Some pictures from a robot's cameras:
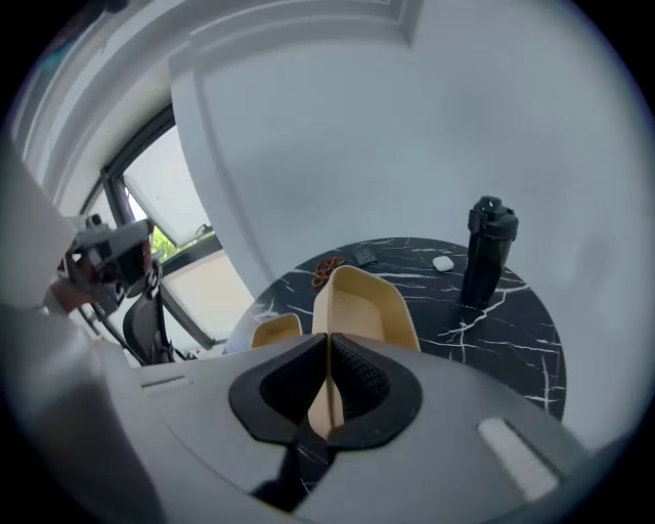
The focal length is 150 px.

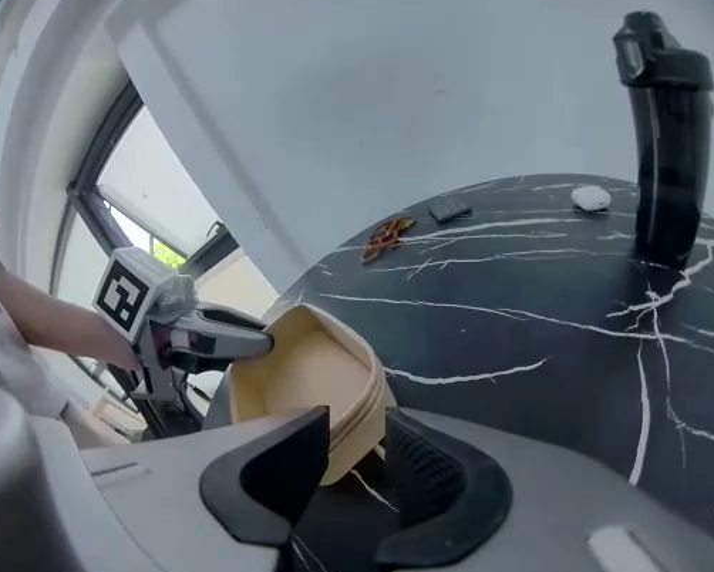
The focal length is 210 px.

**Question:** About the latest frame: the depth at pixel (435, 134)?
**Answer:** about 18.2 inches

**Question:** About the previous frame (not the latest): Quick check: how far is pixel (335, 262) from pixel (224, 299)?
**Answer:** about 40.4 inches

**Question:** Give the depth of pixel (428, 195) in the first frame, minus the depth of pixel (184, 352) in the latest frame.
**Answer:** 17.1 inches

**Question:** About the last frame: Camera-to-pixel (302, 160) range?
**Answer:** about 19.7 inches

